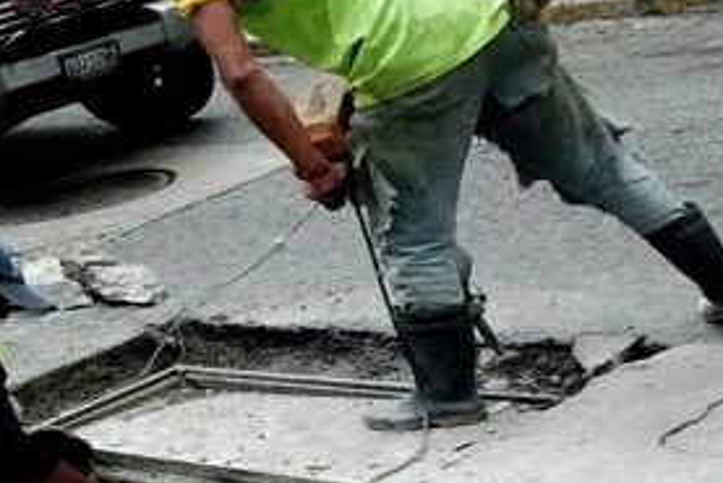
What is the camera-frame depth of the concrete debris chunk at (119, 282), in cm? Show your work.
Edges: (83, 285), (164, 285)
True size parallel to the image plane ≈ 35.0 cm
Apparent size = 164 - 83 = 81 px
Focal length ≈ 1520 px
Distance from the camera = focal length * true size / apparent size = 1520 * 35.0 / 81 = 656.8 cm
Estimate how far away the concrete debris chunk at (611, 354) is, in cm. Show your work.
Edges: (571, 348), (646, 342)
True size parallel to the image plane ≈ 24.1 cm
Apparent size = sqrt((646 - 571)^2 + (348 - 342)^2) = 75 px
Distance from the camera = focal length * true size / apparent size = 1520 * 24.1 / 75 = 488.4 cm
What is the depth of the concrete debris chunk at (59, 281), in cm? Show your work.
Edges: (22, 262), (91, 306)
True size parallel to the image plane ≈ 36.2 cm
Apparent size = sqrt((91 - 22)^2 + (306 - 262)^2) = 82 px
Distance from the camera = focal length * true size / apparent size = 1520 * 36.2 / 82 = 671.0 cm
